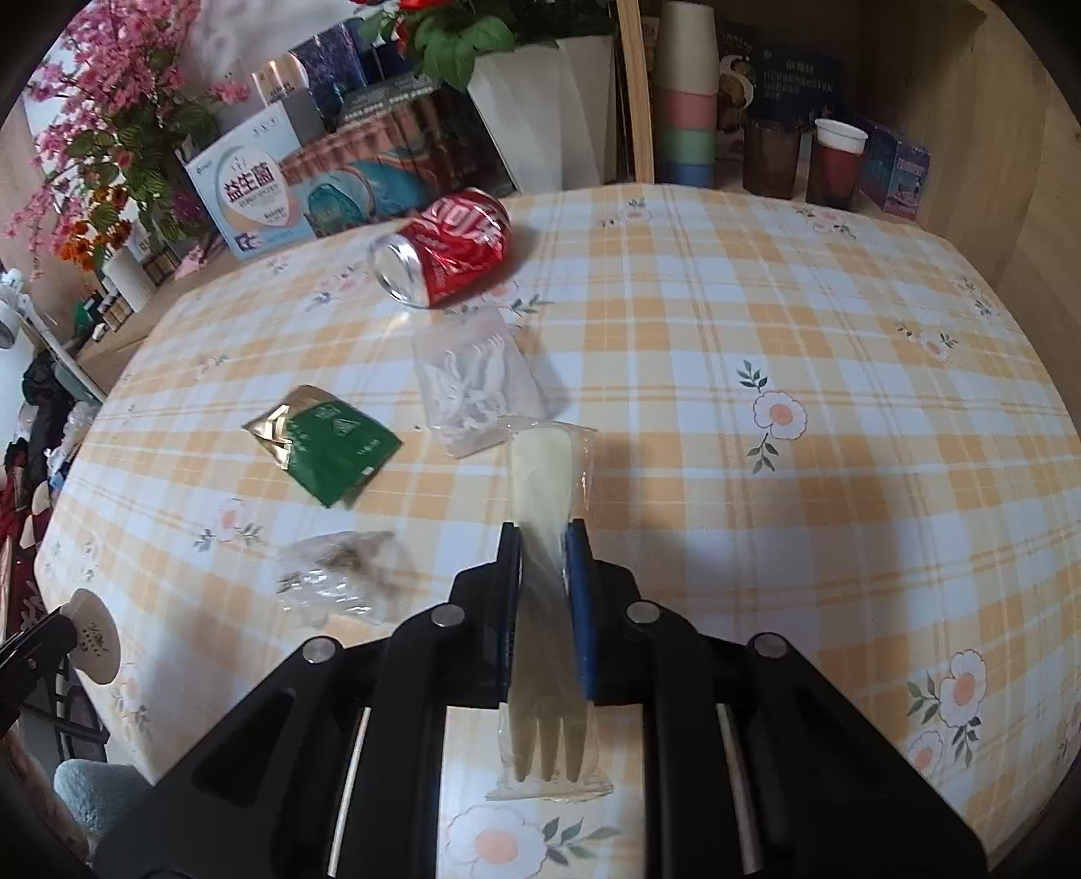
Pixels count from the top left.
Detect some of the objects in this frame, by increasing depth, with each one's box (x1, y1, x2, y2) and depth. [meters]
1. translucent white plastic packet: [487, 418, 613, 800]; 0.095 m
2. crumpled clear plastic wrapper: [277, 531, 397, 627]; 0.164 m
3. green foil packet: [244, 385, 401, 508]; 0.203 m
4. translucent white plastic packet: [413, 308, 545, 458]; 0.229 m
5. red soda can: [370, 188, 510, 308]; 0.281 m
6. dark red cup: [806, 119, 868, 210]; 0.283 m
7. white flower pot: [468, 36, 615, 194]; 0.321 m

